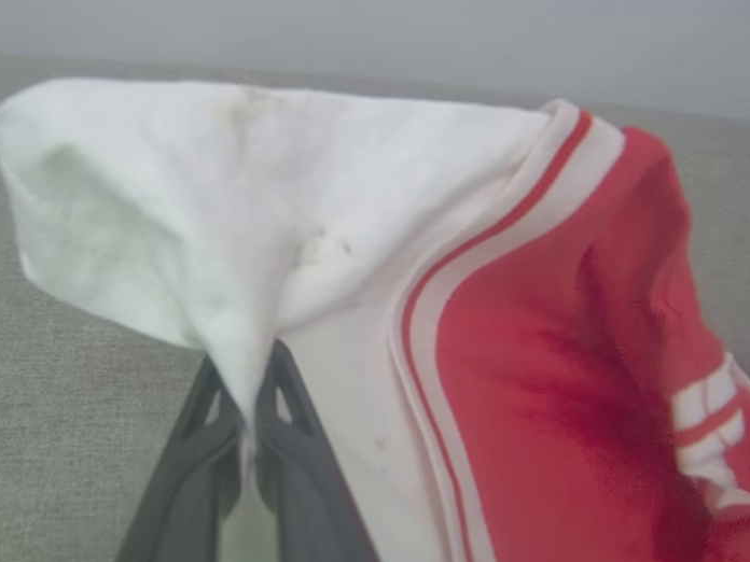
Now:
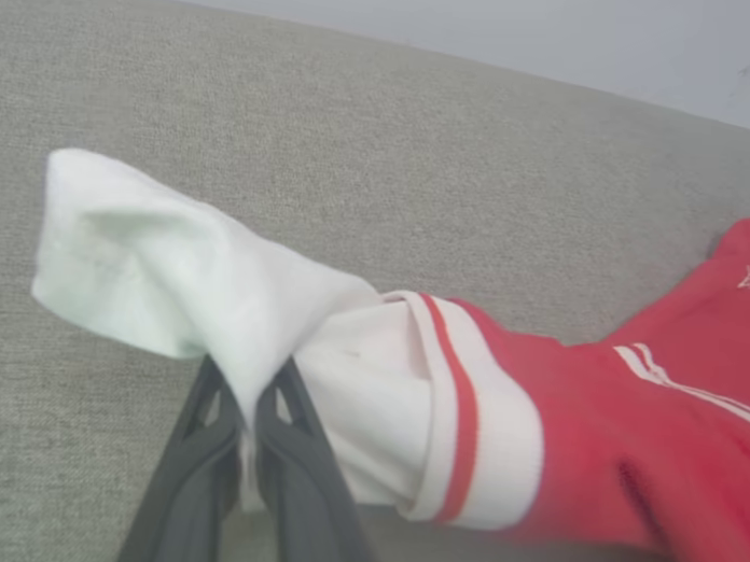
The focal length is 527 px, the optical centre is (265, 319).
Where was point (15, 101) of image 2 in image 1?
[94, 333]
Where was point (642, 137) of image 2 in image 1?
out of view
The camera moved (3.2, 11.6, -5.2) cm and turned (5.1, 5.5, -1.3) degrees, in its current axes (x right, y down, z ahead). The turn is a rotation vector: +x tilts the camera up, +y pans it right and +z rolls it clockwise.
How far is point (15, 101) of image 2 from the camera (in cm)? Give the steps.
In image 1: (94, 333)
Lens distortion: small
Without the rotation = (94, 333) rotated by (-5.1, -5.5, 1.3) degrees = (34, 377)
Shift in y = 377 - 101 = 276 px
Pixels from centre = 377 - 319 = 58 px
Depth = (focal length * move down - pixels from centre * move ahead) / shift = (527 * 11.6 - 58 * (-5.2)) / 276 = (6113.2 - (-301.6)) / 276 = 6414.8 / 276 = 23.2 cm
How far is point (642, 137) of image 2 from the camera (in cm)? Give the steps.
In image 1: out of view, so can't triangulate
Estimated depth ~ 37.6 cm
